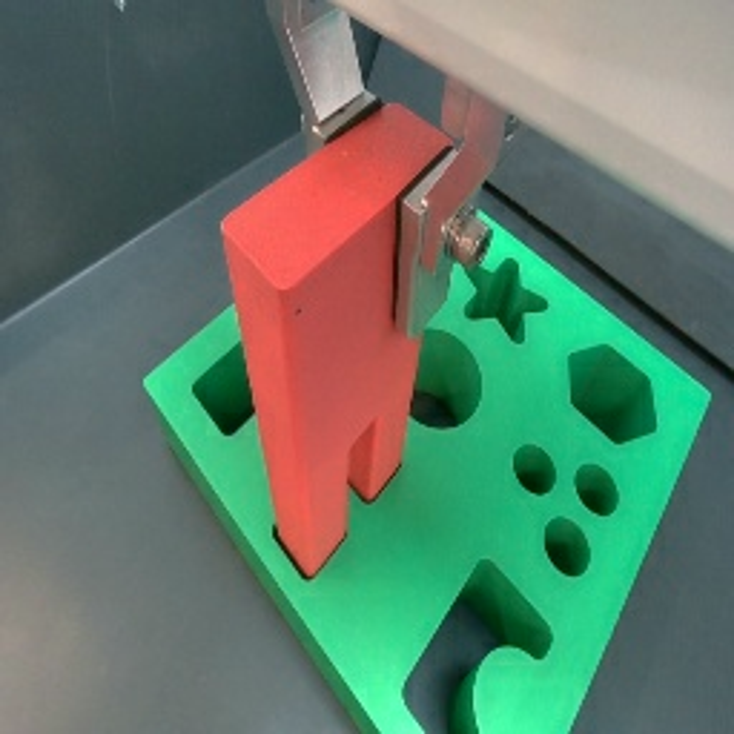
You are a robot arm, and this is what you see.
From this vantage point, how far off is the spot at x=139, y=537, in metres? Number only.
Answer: 0.250
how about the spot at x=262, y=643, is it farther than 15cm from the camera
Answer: yep
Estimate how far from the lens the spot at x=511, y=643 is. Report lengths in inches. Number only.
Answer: 8.7
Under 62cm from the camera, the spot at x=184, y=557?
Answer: yep
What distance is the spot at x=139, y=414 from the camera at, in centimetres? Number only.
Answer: 28.6
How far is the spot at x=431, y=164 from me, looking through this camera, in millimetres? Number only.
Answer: 115
